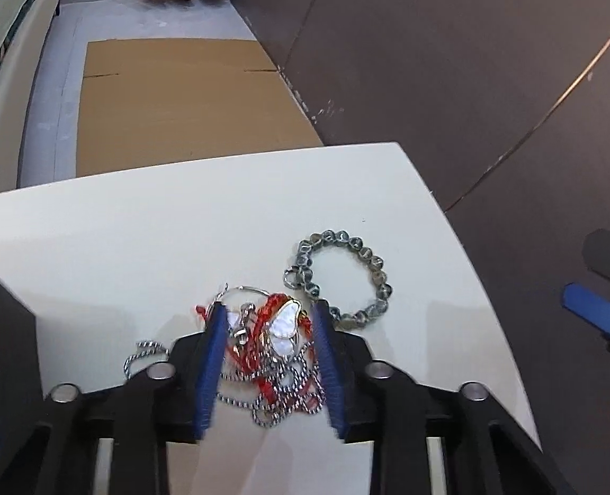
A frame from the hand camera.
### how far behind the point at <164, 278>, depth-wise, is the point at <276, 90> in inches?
about 33.4 inches

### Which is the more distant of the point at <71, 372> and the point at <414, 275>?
the point at <414, 275>

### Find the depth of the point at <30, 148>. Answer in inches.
about 22.5 inches

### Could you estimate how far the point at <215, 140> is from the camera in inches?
about 31.8 inches

